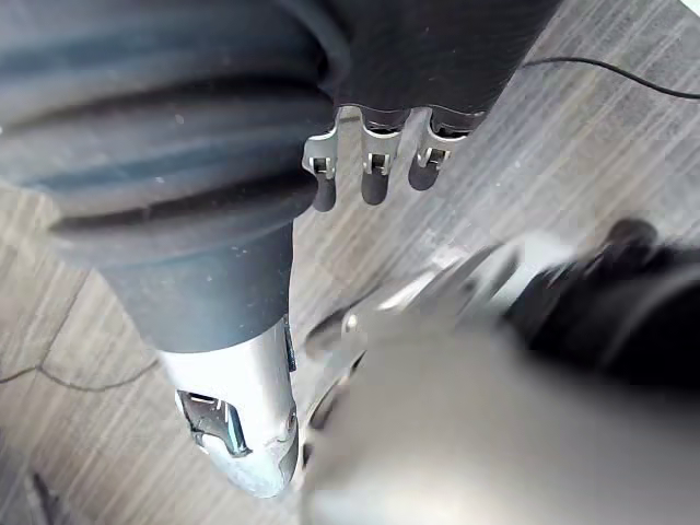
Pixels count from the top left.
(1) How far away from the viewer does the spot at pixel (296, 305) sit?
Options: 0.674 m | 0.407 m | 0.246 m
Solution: 0.674 m
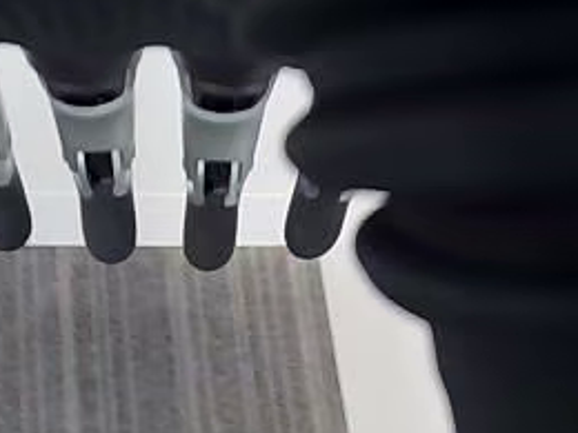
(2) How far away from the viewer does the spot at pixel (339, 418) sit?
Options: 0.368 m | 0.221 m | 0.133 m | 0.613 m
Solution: 0.613 m
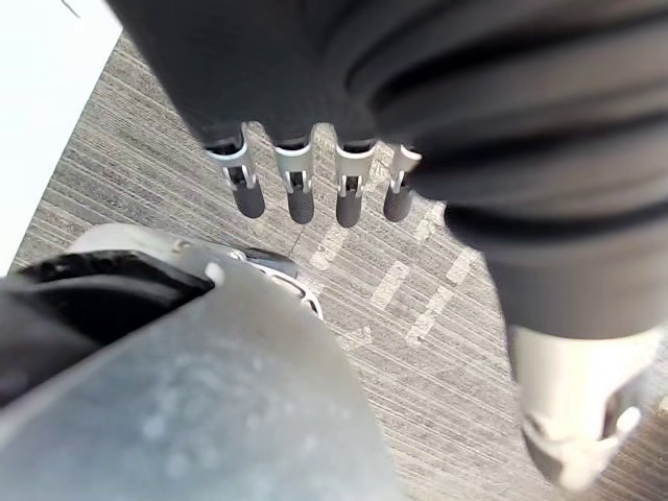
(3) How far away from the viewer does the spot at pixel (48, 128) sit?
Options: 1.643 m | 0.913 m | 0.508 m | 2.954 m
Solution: 0.508 m
